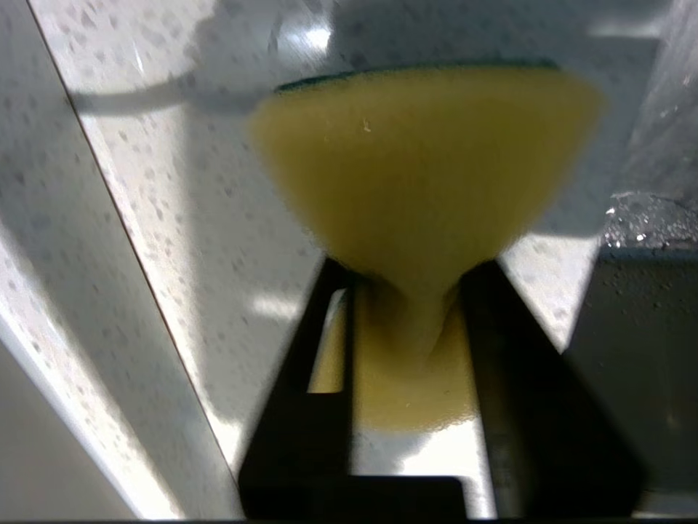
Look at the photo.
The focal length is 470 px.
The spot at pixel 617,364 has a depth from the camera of 336 mm.
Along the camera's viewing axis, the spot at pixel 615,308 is 367 mm out.
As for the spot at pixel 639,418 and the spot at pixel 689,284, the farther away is the spot at pixel 689,284.
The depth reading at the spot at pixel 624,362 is 335 mm.
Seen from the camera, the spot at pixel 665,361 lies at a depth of 326 mm.
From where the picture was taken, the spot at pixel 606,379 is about 330 mm away.
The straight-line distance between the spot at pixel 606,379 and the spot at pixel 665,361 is 45 mm.
